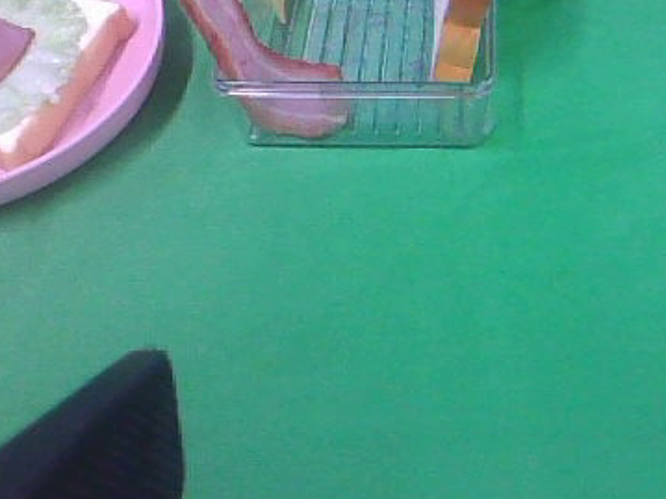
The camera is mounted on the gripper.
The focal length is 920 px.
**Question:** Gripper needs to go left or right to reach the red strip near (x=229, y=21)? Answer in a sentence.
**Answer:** Relative to the gripper, the red strip near (x=229, y=21) is on the left.

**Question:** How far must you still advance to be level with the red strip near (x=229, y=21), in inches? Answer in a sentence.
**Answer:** The along-axis distance from the fingertips to the red strip near (x=229, y=21) works out to 13.2in.

